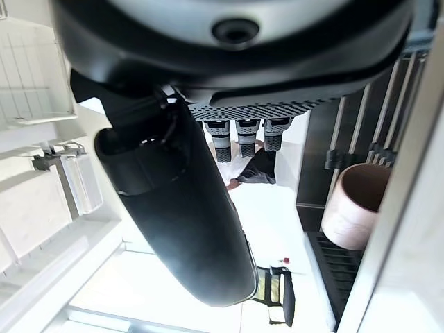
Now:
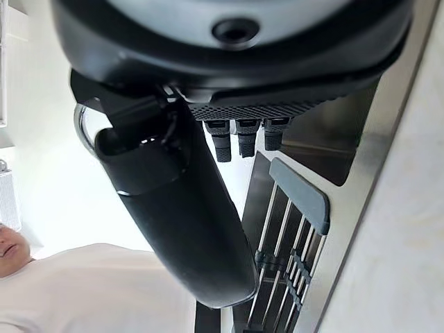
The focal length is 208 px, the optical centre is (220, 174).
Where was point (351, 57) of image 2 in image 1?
on the gripper
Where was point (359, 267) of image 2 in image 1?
out of view
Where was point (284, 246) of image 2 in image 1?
[360, 144]
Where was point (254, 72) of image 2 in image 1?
on the gripper
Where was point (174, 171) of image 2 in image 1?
on the gripper
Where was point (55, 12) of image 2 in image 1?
on the gripper
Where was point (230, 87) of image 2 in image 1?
on the gripper
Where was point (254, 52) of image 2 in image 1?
on the gripper
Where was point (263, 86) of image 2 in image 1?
on the gripper
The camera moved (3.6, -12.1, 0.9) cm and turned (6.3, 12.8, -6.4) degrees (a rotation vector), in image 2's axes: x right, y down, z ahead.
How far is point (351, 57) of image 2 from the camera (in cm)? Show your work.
Match in image 1: it moves with the camera, so can't triangulate
Depth ≈ 4.7 cm
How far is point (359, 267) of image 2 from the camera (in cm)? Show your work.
Match in image 1: out of view, so can't triangulate
Depth ≈ 14.4 cm
